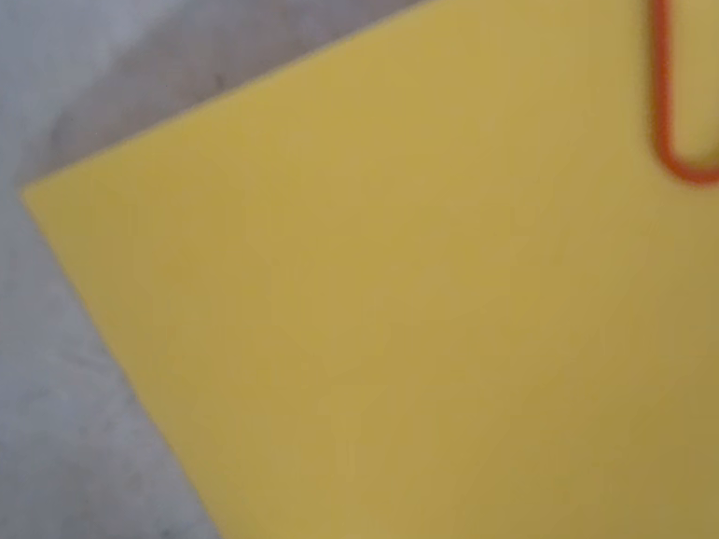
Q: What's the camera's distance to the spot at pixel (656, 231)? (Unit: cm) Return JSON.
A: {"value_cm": 8}
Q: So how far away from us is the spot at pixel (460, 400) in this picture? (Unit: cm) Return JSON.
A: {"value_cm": 8}
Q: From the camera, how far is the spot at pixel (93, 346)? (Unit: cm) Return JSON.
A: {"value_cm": 6}
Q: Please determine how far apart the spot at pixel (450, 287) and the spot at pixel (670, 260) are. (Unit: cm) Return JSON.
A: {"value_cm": 3}
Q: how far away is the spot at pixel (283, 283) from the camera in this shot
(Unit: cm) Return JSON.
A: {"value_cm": 7}
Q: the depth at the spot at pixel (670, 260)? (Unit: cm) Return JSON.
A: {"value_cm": 9}
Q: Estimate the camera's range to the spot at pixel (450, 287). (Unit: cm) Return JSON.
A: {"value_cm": 8}
